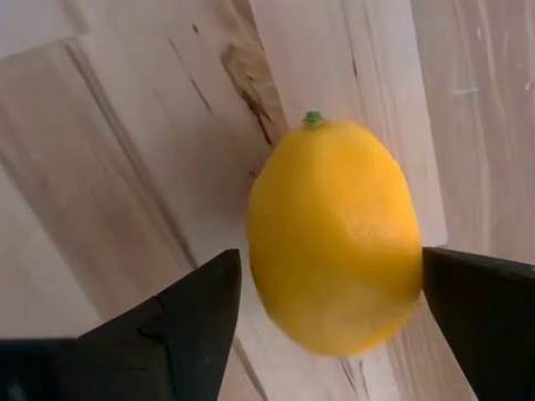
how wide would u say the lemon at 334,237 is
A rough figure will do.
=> Just about 5 cm.
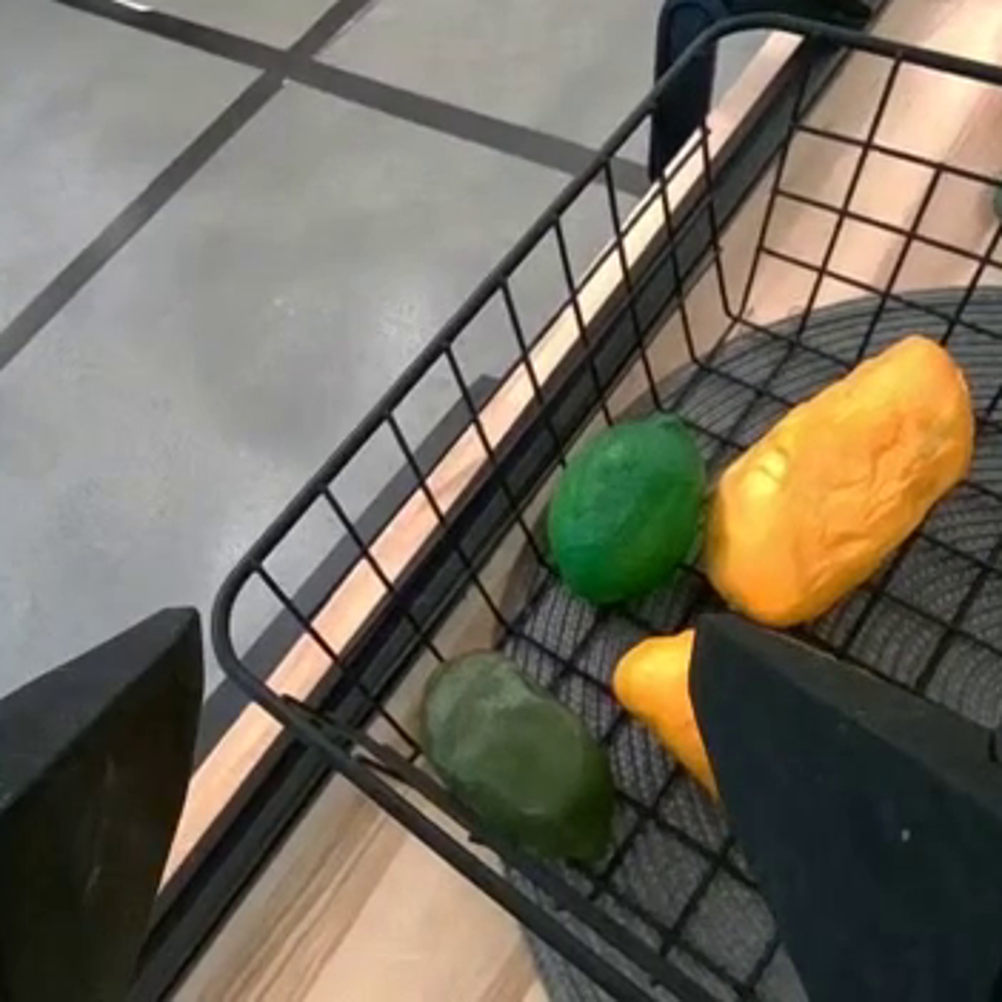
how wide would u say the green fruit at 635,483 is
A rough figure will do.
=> Just about 5 cm.
